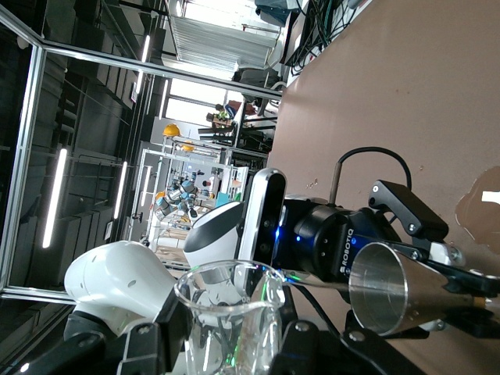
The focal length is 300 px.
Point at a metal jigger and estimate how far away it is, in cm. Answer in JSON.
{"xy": [398, 294], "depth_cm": 16.2}
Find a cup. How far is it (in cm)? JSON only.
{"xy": [233, 298], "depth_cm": 16.5}
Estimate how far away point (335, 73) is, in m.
0.852
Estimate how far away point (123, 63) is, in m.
1.431
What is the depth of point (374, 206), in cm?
24.5
